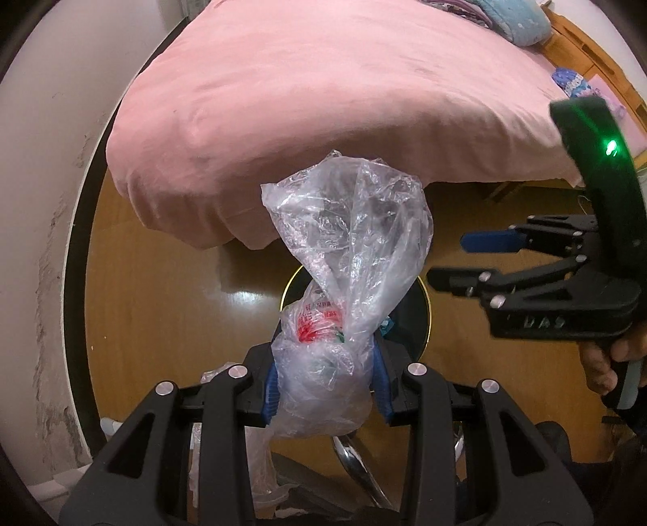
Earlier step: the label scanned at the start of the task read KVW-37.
### Of the pink bedspread located at (324,101) and the surface at (375,182), is the latter farther from the camera?
No

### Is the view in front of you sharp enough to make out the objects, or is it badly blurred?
It is sharp enough to make out the objects clearly.

### Check the photo: how much farther is the dark bin located at (421,324) than the surface at (322,170)? Give it in cm. Digits only.
29.4

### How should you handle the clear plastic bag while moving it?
Keep a steady grip and move it slowly so the thin plastic doesn't slip or tear.

### Let me know the depth of the surface at (173,200). Give it in cm. Digits only.
29.5

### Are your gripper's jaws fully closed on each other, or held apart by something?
Held apart, gripping a plastic bag

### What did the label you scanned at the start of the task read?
KVW-37

